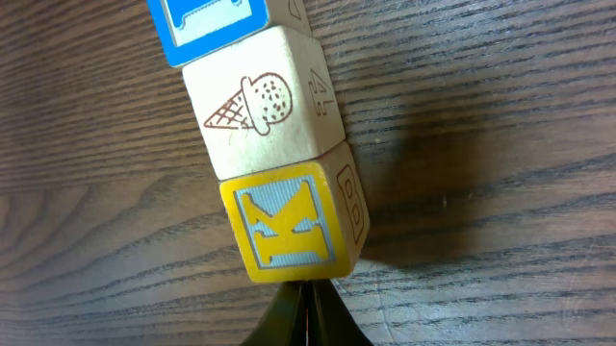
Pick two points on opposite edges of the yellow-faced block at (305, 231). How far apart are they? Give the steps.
Actual size ≈ 3.0 cm
Edges: (284, 167), (321, 278)
Size in pixels = √((321 - 284)² + (278 - 167)²) = 117 px
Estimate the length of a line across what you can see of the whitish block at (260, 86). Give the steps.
Actual size ≈ 3.0 cm
Edges: (245, 40), (285, 164)
Size in pixels = √((285 - 245)² + (164 - 40)²) = 130 px
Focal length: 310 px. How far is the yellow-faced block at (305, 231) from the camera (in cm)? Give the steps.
Depth = focal length × actual size / size in pixels = 310 × 3.0 / 117 = 7.9 cm
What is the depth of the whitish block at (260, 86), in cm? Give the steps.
Depth = focal length × actual size / size in pixels = 310 × 3.0 / 130 = 7.2 cm
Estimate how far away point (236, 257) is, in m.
0.127
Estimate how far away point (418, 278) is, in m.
0.104
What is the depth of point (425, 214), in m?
0.098
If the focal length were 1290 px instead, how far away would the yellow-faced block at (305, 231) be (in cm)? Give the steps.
Depth = focal length × actual size / size in pixels = 1290 × 3.0 / 117 = 33.1 cm
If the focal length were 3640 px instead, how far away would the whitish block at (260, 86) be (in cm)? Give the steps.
Depth = focal length × actual size / size in pixels = 3640 × 3.0 / 130 = 84.0 cm
